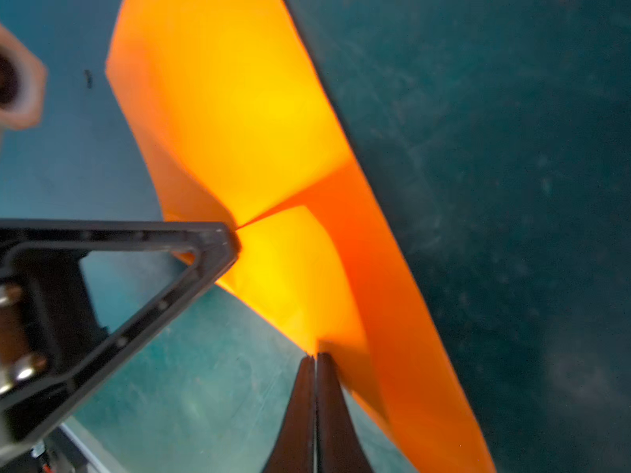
**Question:** Depth reading at point (450, 24)? Answer in a sentence.
**Answer:** From the lens, point (450, 24) is about 6.3 centimetres away.

**Question:** Depth reading at point (311, 321)? Answer in a sentence.
**Answer:** From the lens, point (311, 321) is about 10.2 centimetres away.

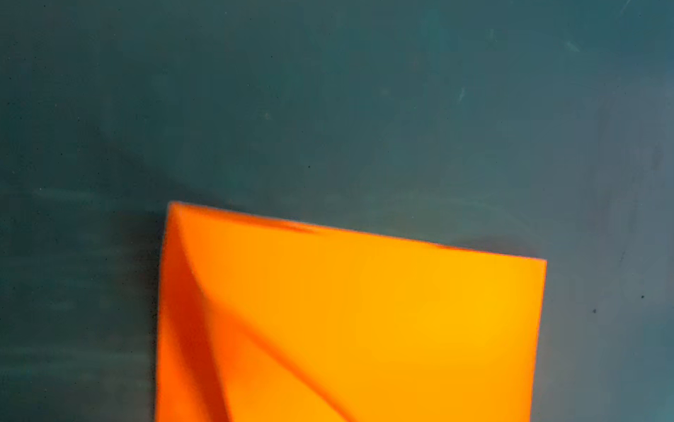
**Question:** Depth reading at point (442, 43)? Answer in a sentence.
**Answer:** From the lens, point (442, 43) is about 9.6 centimetres away.

**Question:** Depth reading at point (517, 364)? Answer in a sentence.
**Answer:** From the lens, point (517, 364) is about 11.0 centimetres away.

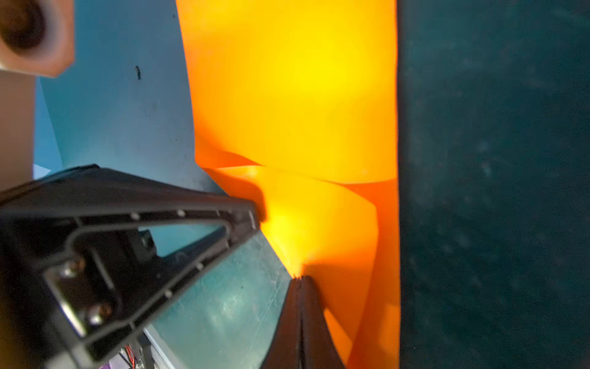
**Question:** Depth reading at point (321, 295)? Answer in a sentence.
**Answer:** From the lens, point (321, 295) is about 8.9 centimetres away.

**Question:** Depth reading at point (230, 14)? Answer in a sentence.
**Answer:** From the lens, point (230, 14) is about 9.0 centimetres away.

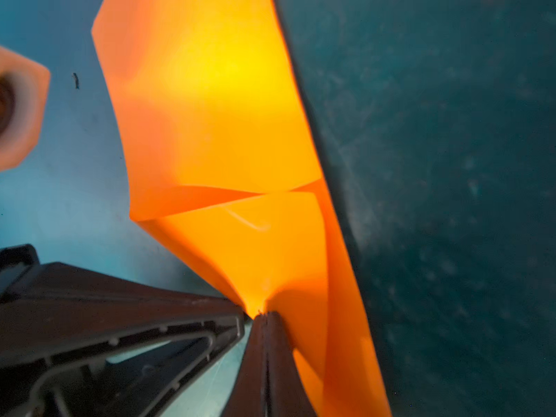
**Question:** Depth reading at point (286, 157)? Answer in a sentence.
**Answer:** From the lens, point (286, 157) is about 7.6 centimetres away.

**Question:** Depth reading at point (185, 307)? Answer in a sentence.
**Answer:** From the lens, point (185, 307) is about 8.9 centimetres away.

